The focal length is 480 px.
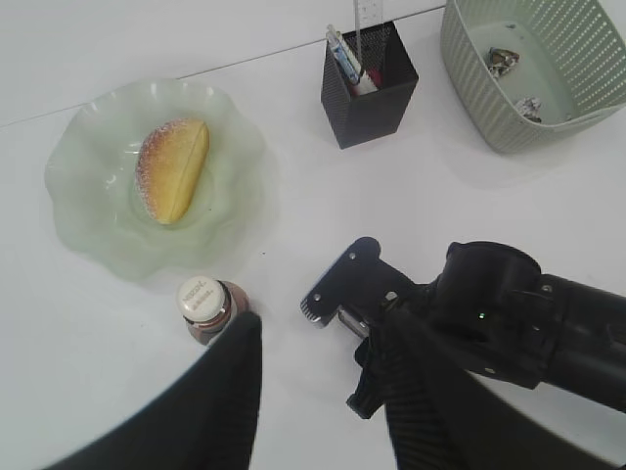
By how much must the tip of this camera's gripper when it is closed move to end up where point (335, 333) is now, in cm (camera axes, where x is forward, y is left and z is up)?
(37.4, -1.9, -8.5)

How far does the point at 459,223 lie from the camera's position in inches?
21.21

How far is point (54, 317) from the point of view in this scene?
1.612 feet

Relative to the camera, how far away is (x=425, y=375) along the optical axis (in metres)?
0.087

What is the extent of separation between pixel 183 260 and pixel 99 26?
13.22 inches

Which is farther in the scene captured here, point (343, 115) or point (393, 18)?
point (393, 18)

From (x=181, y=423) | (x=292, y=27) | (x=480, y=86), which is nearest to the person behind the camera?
(x=181, y=423)

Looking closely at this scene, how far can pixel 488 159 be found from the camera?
0.566m

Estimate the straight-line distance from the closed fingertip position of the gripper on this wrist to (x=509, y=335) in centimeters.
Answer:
18.1

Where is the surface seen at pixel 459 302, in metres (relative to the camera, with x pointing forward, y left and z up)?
(0.280, -0.084, -0.048)

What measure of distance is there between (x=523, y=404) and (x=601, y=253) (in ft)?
0.622

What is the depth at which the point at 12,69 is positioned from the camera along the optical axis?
0.583 meters

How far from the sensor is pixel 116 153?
53.4 cm

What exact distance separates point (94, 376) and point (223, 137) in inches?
10.85

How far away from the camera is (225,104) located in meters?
0.519

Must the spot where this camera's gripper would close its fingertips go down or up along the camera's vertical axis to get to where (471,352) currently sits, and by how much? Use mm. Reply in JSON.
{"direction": "down", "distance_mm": 45}

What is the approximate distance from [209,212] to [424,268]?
24.2 cm

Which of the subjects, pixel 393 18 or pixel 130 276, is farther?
pixel 393 18

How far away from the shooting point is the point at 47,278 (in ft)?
1.653

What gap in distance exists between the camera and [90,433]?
0.459m

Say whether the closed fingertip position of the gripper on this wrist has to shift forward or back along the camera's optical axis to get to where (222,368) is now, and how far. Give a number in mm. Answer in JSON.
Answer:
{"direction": "back", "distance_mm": 31}

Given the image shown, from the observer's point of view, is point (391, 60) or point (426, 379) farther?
point (391, 60)

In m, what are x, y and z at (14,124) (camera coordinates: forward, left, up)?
(0.560, 0.345, 0.109)

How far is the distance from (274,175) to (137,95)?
169 mm

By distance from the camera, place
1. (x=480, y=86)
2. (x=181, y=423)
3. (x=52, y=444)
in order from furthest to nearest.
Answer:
(x=480, y=86) → (x=52, y=444) → (x=181, y=423)

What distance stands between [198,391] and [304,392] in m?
0.419

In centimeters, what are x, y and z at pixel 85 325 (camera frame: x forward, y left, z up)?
(49.0, 23.0, -10.7)
